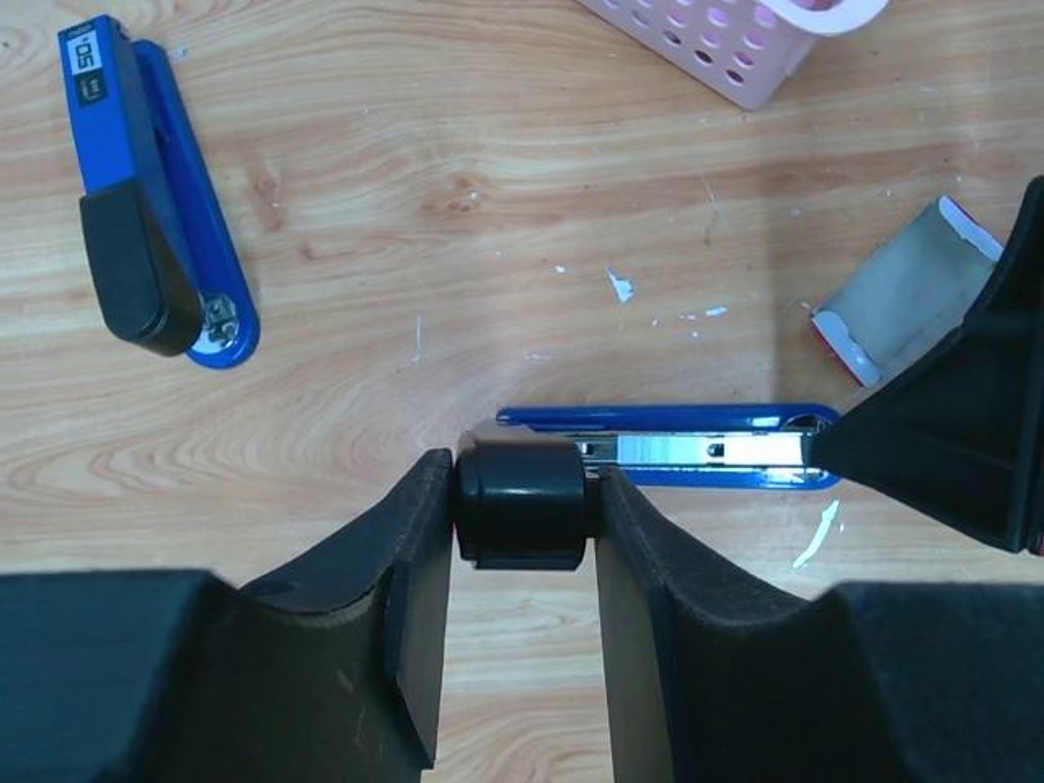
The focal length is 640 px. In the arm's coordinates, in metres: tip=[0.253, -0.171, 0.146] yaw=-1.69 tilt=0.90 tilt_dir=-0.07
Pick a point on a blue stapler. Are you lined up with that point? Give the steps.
Blue stapler: at (172, 289)
Going straight down, the gripper lands at: (528, 476)
Error right in the picture ≈ -0.144 m
Error up in the picture ≈ 0.057 m
Picture right, in the arm's axes = (cos(yaw), sin(yaw)) = (cos(-1.69), sin(-1.69)) = (-0.119, -0.993)
Picture up, in the arm's axes = (-sin(yaw), cos(yaw)) = (0.993, -0.119)
Move = error right · picture right + error up · picture up = -0.144 · (-0.119, -0.993) + 0.057 · (0.993, -0.119) = (0.074, 0.136) m
Goal = tip + move = (0.253, -0.171) + (0.074, 0.136) = (0.327, -0.035) m
Length of the move = √(0.074² + 0.136²) = 0.155 m
Lined up (within 0.02 m)? 0.155 ≥ 0.02, so no
